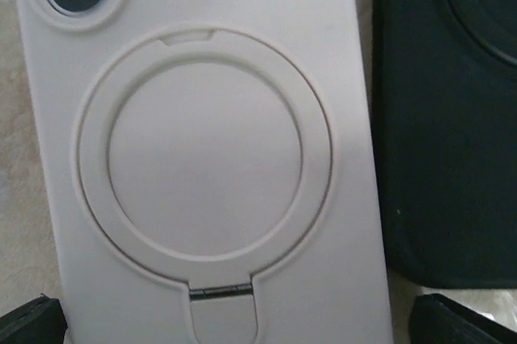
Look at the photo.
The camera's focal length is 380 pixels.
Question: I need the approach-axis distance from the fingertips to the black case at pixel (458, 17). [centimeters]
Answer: 1.7

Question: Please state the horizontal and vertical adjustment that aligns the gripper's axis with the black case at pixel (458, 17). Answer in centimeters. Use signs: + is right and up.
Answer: 4.7, 6.9

